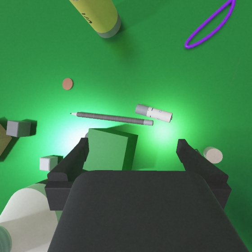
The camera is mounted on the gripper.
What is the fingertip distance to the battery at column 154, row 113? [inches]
3.2 in
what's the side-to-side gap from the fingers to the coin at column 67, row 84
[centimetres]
left by 10.3 cm
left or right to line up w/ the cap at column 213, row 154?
right
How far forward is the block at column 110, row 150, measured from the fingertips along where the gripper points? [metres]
0.035 m
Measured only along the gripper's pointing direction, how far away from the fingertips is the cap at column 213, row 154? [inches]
1.1 in
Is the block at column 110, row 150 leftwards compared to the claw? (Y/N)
Y
